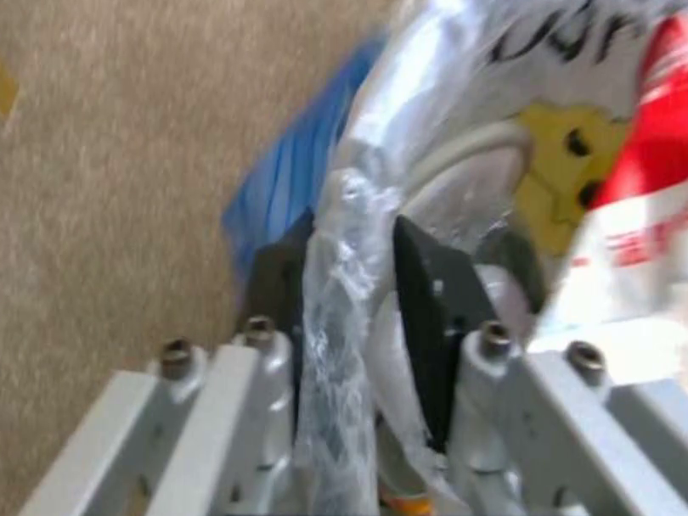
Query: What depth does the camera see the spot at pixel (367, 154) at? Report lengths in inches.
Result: 4.0 inches
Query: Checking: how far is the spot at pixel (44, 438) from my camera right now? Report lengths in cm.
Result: 30.2 centimeters
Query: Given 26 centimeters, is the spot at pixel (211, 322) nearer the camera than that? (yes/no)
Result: no
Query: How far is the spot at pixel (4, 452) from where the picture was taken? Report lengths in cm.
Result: 29.3 centimeters
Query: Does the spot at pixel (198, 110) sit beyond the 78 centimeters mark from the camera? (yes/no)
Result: no
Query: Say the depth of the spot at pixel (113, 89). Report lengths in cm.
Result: 36.1 centimeters
